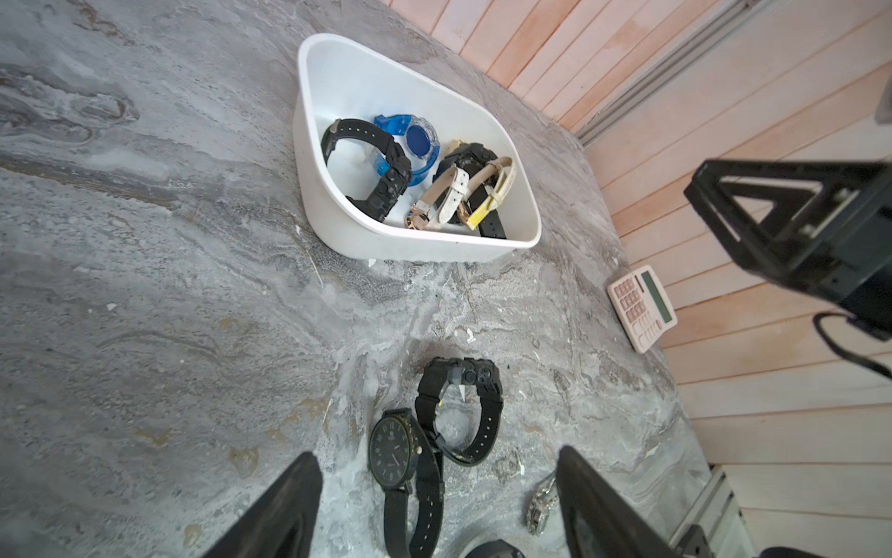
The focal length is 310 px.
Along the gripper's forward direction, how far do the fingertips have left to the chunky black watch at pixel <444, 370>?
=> Around 0.114 metres.
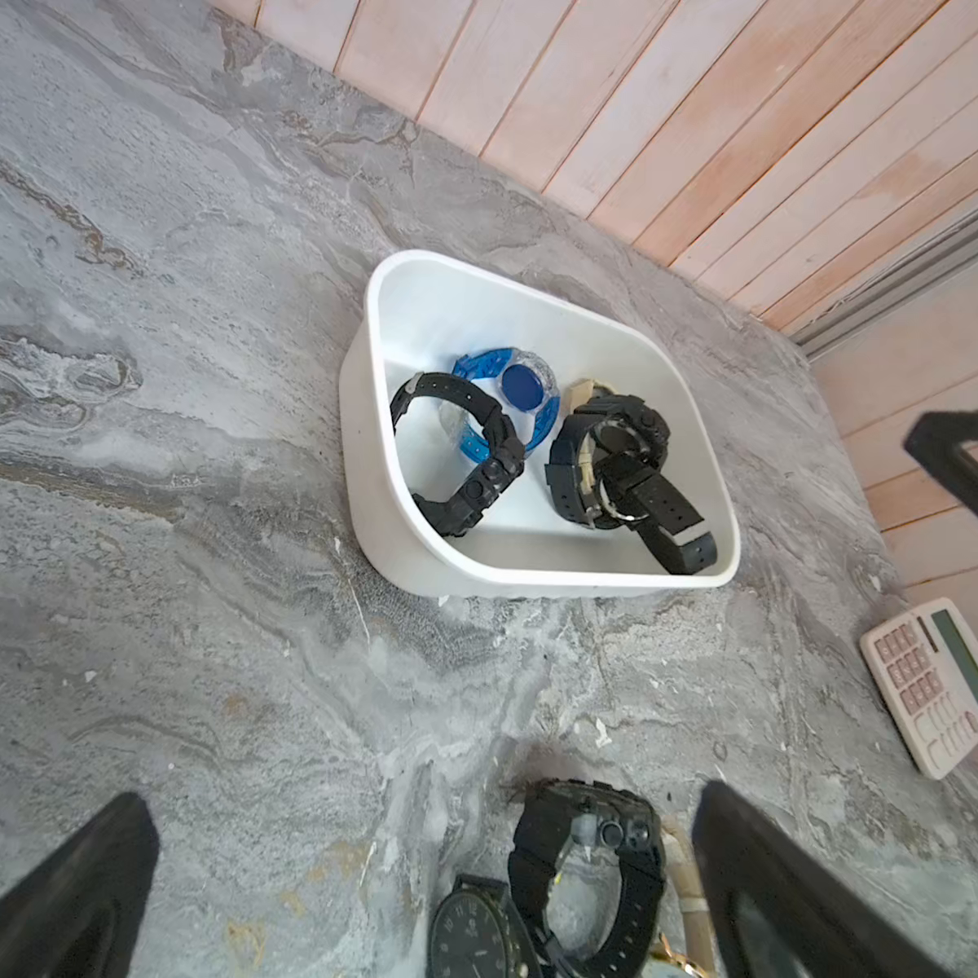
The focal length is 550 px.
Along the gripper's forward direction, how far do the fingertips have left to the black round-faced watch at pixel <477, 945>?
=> Around 0.049 metres.
